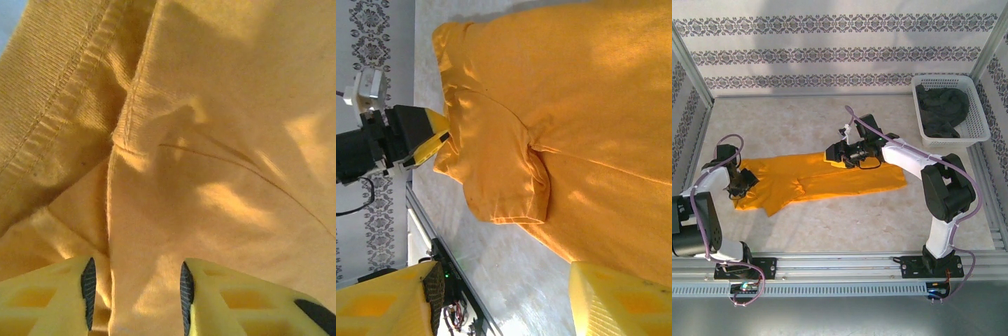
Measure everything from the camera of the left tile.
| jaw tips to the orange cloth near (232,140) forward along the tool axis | 3 cm |
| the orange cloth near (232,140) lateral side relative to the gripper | Right |
